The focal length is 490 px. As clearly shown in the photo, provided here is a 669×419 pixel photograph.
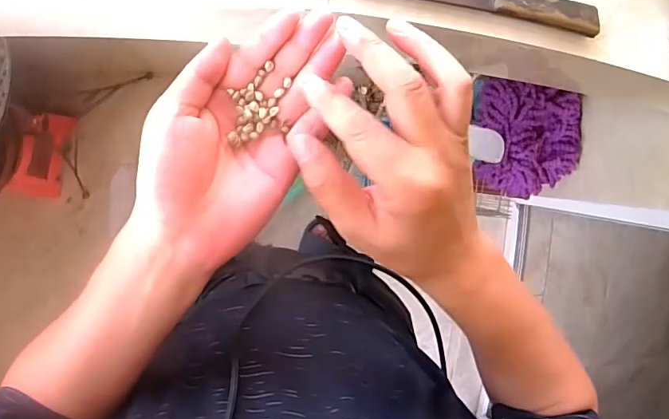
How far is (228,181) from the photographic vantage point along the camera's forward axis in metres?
0.28

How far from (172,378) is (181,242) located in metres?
0.12

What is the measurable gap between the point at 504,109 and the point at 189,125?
76.5 cm

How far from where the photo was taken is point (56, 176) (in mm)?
1333

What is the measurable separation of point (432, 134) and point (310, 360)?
19.1 centimetres

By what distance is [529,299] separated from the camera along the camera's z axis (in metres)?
0.33

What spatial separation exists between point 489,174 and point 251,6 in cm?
68.5

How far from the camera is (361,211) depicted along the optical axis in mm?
277

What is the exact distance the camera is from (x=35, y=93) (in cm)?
120.6

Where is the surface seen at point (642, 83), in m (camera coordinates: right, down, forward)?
(0.552, -0.205, 0.714)

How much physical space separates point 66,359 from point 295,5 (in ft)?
1.11

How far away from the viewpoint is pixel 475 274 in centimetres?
30.1

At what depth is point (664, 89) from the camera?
660 mm

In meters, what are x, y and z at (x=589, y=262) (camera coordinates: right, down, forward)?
(1.007, 0.219, 1.725)

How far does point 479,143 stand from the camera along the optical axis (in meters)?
0.93

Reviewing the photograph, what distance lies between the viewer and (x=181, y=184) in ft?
0.84

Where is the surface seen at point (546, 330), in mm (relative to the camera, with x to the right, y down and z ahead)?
(162, 92, 336)

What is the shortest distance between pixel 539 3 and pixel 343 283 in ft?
1.09
